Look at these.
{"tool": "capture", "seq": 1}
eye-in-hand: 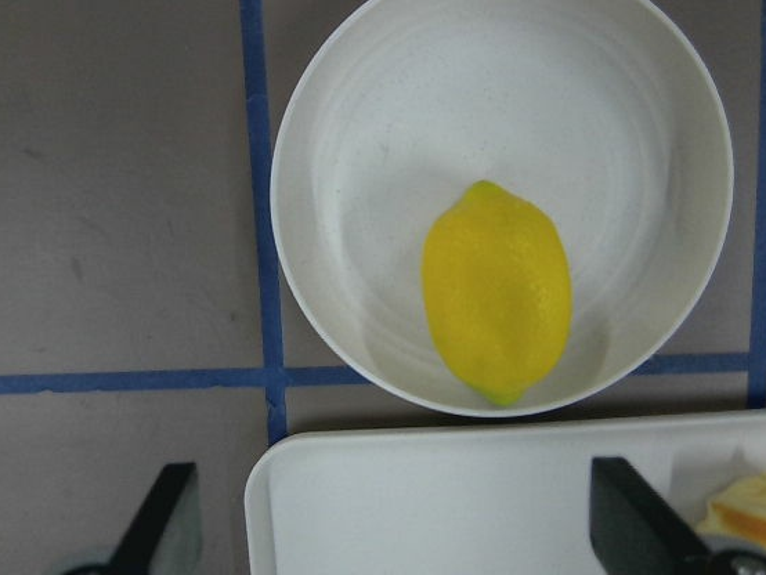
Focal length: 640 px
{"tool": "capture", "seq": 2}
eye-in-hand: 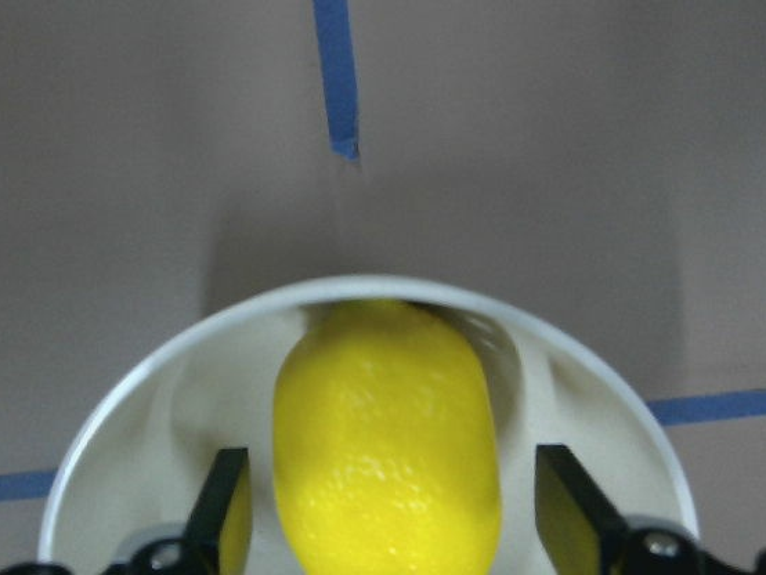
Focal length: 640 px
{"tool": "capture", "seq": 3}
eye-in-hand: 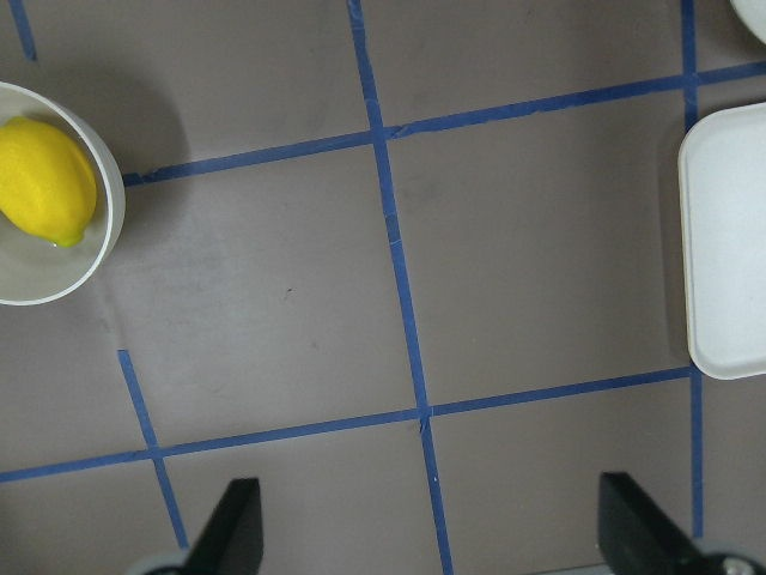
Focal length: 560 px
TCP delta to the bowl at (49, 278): left: 27.0 cm; up: 3.5 cm; forward: 27.0 cm
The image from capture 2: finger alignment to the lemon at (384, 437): left: 0.2 cm; up: 1.3 cm
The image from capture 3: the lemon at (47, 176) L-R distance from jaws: left: 24.6 cm
